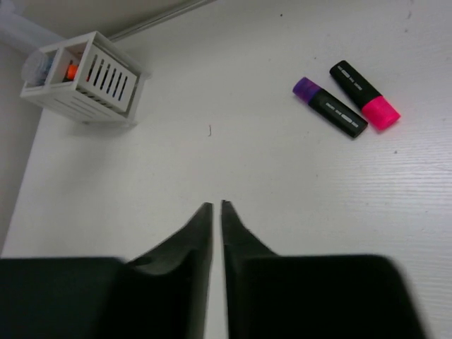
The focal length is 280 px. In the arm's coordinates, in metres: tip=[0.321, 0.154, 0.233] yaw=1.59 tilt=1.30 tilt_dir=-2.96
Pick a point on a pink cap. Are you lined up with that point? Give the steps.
Pink cap: pixel (381, 113)
Where the gripper would land if it went straight down: (315, 246)
Error right in the picture ≈ 0.096 m
Error up in the picture ≈ 0.134 m
Picture right, in the arm's axes = (cos(yaw), sin(yaw)) = (cos(1.59), sin(1.59)) = (-0.019, 1.000)
Picture up, in the arm's axes = (-sin(yaw), cos(yaw)) = (-1.000, -0.019)
Move = error right × picture right + error up × picture up = 0.096 × (-0.019, 1.000) + 0.134 × (-1.000, -0.019) = (-0.136, 0.093) m
Goal = tip + move = (0.321, 0.154) + (-0.136, 0.093) = (0.185, 0.247) m
Length of the move = √((-0.136)² + 0.093²) = 0.165 m
Lined up (within 0.02 m)? 0.165 ≥ 0.02, so no
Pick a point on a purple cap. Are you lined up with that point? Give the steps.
Purple cap: pixel (306, 89)
Where the gripper would land if it went straight down: (315, 246)
Error right in the picture ≈ 0.021 m, ignoring height (the point only appears left of the landing spot because of the viewpoint)
Error up in the picture ≈ 0.193 m
Picture right, in the arm's axes = (cos(yaw), sin(yaw)) = (cos(1.59), sin(1.59)) = (-0.019, 1.000)
Picture up, in the arm's axes = (-sin(yaw), cos(yaw)) = (-1.000, -0.019)
Move = error right × picture right + error up × picture up = 0.021 × (-0.019, 1.000) + 0.193 × (-1.000, -0.019) = (-0.193, 0.017) m
Goal = tip + move = (0.321, 0.154) + (-0.193, 0.017) = (0.128, 0.171) m
Length of the move = √((-0.193)² + 0.017²) = 0.194 m
Lined up (within 0.02 m)? 0.194 ≥ 0.02, so no
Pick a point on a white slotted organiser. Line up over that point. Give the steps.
White slotted organiser: pixel (106, 81)
Where the gripper would land if it went straight down: (315, 246)
Error right in the picture ≈ -0.290 m
Error up in the picture ≈ 0.283 m
Picture right, in the arm's axes = (cos(yaw), sin(yaw)) = (cos(1.59), sin(1.59)) = (-0.019, 1.000)
Picture up, in the arm's axes = (-sin(yaw), cos(yaw)) = (-1.000, -0.019)
Move = error right × picture right + error up × picture up = -0.290 × (-0.019, 1.000) + 0.283 × (-1.000, -0.019) = (-0.277, -0.295) m
Goal = tip + move = (0.321, 0.154) + (-0.277, -0.295) = (0.044, -0.141) m
Length of the move = √((-0.277)² + (-0.295)²) = 0.405 m
Lined up already (within 0.02 m)? 0.405 ≥ 0.02, so no
